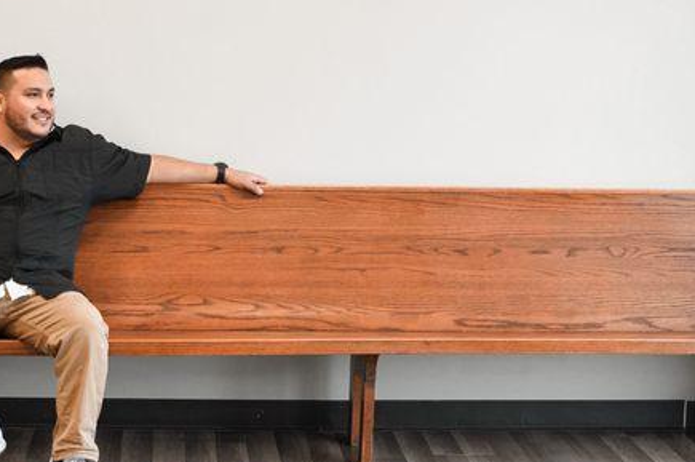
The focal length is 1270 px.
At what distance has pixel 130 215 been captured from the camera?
369cm

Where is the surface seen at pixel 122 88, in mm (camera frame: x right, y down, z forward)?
(-681, -430, 3808)

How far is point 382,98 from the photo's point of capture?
3.89 meters

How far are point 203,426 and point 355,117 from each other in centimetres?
108

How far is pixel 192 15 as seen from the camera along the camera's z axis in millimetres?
3795

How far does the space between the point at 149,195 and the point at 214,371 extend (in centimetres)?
65

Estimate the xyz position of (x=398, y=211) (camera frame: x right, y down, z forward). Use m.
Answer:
(0.15, -0.06, 3.77)

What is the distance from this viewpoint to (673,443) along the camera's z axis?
4.01 metres

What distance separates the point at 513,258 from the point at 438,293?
9.8 inches

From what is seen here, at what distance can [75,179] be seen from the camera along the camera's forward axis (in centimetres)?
354

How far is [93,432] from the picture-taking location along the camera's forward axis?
11.0ft

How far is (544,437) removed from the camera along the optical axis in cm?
402

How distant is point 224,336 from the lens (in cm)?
361

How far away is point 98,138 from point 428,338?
43.4 inches

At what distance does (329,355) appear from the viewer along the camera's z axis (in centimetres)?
401

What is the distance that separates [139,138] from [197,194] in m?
0.29

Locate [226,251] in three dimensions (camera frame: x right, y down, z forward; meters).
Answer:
(-0.36, 0.06, 3.73)

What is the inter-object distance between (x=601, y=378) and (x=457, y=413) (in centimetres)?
49
